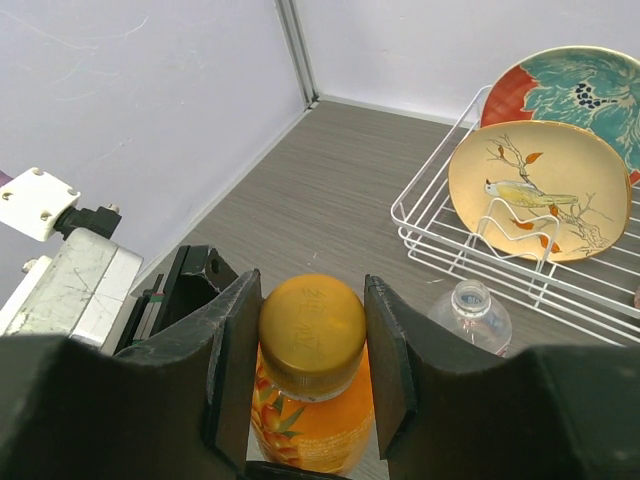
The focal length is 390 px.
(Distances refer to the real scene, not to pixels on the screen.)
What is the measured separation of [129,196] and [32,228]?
59.1 cm

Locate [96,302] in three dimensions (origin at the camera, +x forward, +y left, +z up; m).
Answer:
(0.113, 0.066, -0.018)

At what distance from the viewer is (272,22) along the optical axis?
2.575ft

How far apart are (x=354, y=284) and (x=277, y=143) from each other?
1.292ft

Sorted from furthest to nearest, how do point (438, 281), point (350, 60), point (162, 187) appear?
point (350, 60) → point (162, 187) → point (438, 281)

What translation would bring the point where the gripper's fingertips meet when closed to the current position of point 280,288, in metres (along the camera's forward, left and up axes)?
(-0.009, 0.012, 0.000)

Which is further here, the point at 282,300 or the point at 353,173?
the point at 353,173

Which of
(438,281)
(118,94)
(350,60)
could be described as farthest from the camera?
(350,60)

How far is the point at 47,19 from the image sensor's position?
19.60 inches

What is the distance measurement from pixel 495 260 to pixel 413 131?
1.258 ft

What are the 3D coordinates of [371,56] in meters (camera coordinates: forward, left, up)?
(0.775, -0.100, 0.364)

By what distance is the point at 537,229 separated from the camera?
0.494 meters

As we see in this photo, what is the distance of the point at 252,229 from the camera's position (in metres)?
0.681

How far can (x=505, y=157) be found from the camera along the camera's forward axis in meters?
0.459

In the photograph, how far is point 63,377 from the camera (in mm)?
39

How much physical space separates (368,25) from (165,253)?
22.25 inches

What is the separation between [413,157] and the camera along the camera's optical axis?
0.704 m

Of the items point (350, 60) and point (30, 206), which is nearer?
point (30, 206)

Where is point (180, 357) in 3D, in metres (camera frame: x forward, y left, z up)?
(0.070, 0.025, -0.021)

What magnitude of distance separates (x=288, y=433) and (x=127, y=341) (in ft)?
0.249

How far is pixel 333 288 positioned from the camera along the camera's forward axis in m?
0.141

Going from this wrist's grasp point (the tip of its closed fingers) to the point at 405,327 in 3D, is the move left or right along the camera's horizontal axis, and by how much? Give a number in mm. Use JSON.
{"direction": "right", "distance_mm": 23}

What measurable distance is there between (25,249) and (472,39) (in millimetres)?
767

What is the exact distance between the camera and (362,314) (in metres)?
0.137

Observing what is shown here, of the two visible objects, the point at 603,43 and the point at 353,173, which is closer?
the point at 603,43

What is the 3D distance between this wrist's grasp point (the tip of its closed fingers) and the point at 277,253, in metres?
0.490

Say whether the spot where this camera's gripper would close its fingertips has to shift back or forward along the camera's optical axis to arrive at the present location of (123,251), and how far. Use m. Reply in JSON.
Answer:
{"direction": "back", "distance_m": 0.023}
